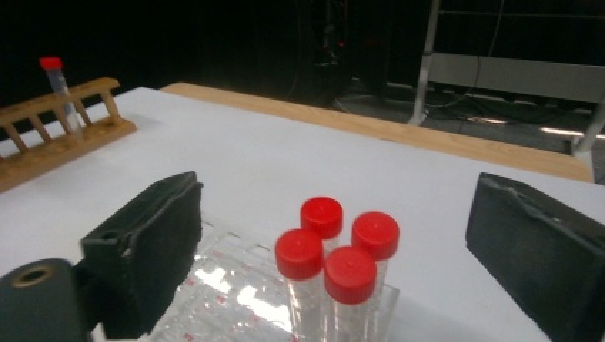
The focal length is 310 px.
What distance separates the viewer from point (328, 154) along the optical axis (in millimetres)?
417

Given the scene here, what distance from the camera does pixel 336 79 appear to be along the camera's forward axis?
2028mm

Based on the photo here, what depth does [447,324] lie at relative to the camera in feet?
0.732

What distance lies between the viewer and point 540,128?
5.288ft

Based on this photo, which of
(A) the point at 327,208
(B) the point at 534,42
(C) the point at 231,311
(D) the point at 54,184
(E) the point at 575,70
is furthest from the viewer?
(B) the point at 534,42

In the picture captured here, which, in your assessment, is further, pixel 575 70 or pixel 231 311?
pixel 575 70

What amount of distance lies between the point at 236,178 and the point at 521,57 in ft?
5.999

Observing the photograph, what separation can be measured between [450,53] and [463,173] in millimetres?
1601

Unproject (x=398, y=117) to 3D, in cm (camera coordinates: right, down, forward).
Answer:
(57.3, -31.2, 183.4)

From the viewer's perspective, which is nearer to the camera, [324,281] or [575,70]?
[324,281]

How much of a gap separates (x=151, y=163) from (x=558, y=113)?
2.126 metres

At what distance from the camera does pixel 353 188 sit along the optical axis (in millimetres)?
355

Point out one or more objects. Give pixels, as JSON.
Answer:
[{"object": "clear tray", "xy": [216, 299]}]

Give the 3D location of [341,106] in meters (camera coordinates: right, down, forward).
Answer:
(0.257, -0.416, 2.012)

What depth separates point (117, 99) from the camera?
0.633 metres

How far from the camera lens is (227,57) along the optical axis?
5.639 feet

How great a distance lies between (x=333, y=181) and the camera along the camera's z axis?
1.209 ft

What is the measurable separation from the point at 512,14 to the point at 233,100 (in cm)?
154.4
